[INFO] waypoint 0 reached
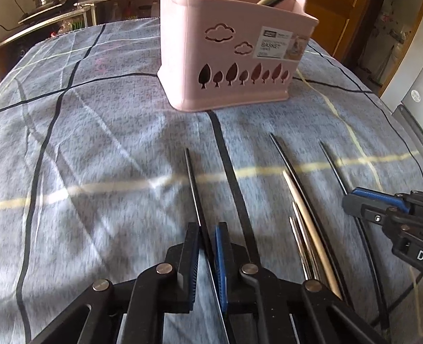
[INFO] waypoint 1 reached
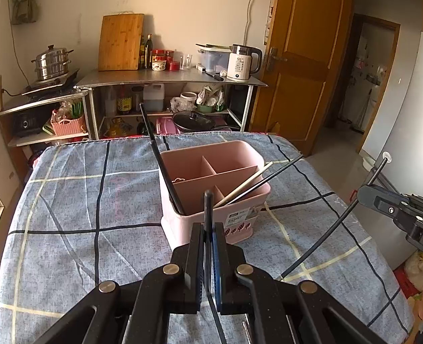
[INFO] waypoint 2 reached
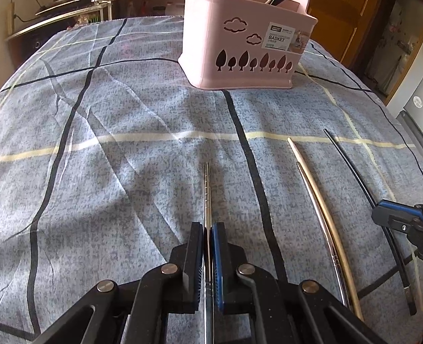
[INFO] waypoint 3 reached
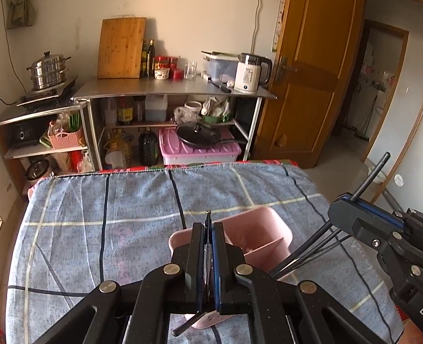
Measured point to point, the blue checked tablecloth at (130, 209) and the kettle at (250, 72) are 40 in apart.
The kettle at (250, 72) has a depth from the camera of 43 in.
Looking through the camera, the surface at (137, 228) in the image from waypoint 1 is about 13 in away.
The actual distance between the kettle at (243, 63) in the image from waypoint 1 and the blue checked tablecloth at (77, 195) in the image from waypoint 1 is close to 46 in.
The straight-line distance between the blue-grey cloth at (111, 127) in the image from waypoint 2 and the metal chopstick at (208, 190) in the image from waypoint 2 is 4 in.
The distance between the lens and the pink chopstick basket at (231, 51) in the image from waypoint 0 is 6 in.
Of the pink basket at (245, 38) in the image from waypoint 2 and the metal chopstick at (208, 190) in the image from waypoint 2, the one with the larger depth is the pink basket.
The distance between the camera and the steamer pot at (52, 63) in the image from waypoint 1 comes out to 34 in.
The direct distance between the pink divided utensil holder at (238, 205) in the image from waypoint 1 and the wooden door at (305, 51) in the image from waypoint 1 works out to 61 in.
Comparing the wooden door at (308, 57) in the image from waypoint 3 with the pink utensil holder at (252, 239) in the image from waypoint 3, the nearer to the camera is the pink utensil holder.
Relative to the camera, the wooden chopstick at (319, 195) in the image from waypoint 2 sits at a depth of 6 in.
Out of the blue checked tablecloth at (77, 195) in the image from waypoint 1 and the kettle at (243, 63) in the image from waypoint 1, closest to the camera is the blue checked tablecloth.
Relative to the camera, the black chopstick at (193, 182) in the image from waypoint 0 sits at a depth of 6 in.
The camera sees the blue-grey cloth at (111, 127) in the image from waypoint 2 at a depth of 6 in.
